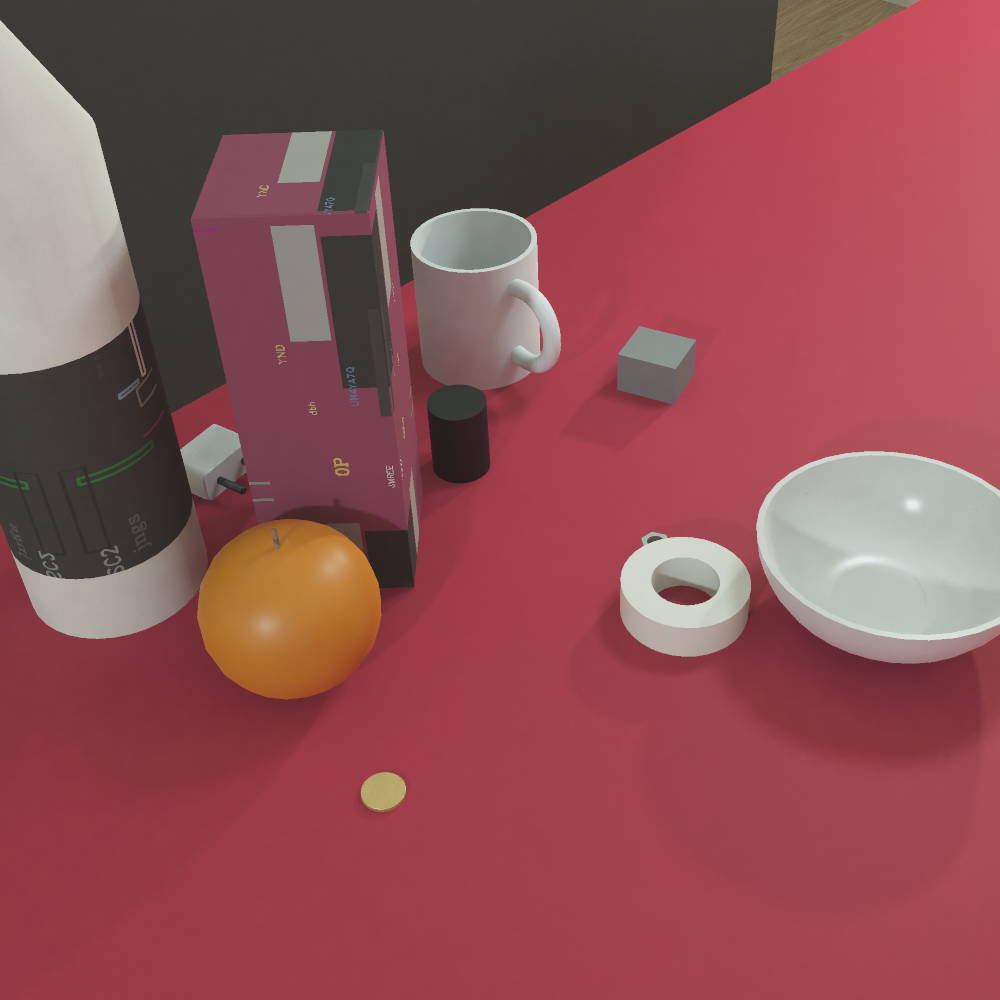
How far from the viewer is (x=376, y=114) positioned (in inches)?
47.30

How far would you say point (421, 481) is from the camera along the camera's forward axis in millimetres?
695

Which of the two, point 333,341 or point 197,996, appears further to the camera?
point 333,341

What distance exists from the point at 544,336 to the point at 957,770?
0.313m

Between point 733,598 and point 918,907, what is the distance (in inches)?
6.27

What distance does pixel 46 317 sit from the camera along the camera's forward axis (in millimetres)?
516

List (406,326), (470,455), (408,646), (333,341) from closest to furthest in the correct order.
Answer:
(333,341), (408,646), (470,455), (406,326)

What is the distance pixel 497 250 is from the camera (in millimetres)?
782

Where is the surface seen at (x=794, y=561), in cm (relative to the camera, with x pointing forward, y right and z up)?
(63.0, 14.1, -2.9)

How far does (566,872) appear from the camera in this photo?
20.53 inches

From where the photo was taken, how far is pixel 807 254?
2.841 ft

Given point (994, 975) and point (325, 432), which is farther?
point (325, 432)

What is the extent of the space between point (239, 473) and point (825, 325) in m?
0.364

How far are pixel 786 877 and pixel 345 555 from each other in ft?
0.738

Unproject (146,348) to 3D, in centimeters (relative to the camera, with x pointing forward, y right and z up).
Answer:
(57.1, -15.3, 6.6)

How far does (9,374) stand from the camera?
0.528 metres

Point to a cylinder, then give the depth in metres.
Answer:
[459,433], 0.683 metres

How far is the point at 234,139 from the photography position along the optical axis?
564 millimetres
